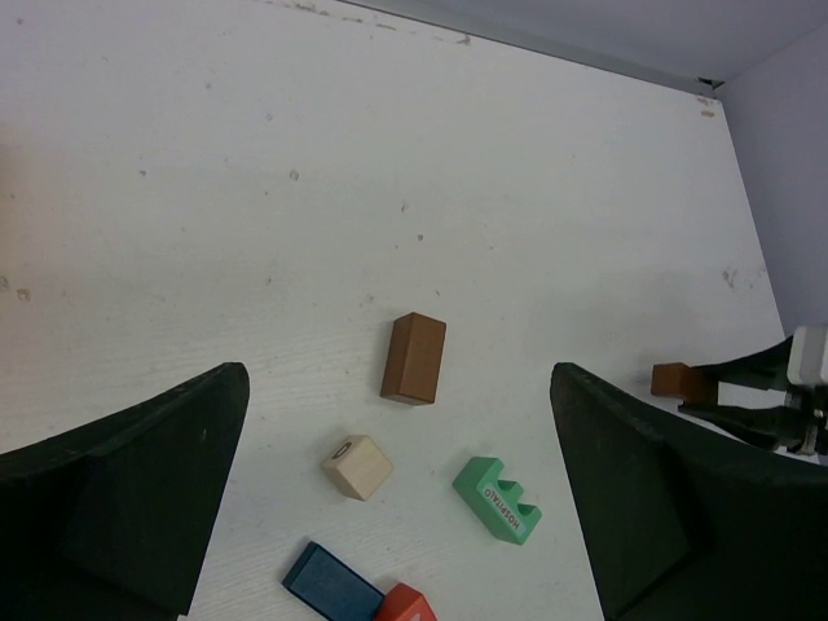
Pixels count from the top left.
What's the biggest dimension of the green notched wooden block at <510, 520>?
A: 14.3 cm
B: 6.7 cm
B
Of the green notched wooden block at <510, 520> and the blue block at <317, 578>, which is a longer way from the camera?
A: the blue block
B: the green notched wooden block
B
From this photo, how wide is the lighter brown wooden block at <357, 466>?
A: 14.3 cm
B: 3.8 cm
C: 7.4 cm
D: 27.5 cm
B
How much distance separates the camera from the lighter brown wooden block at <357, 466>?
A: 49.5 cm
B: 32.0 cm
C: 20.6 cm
B
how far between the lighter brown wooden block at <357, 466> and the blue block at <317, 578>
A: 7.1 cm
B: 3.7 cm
A
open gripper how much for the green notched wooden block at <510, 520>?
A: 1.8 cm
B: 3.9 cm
B
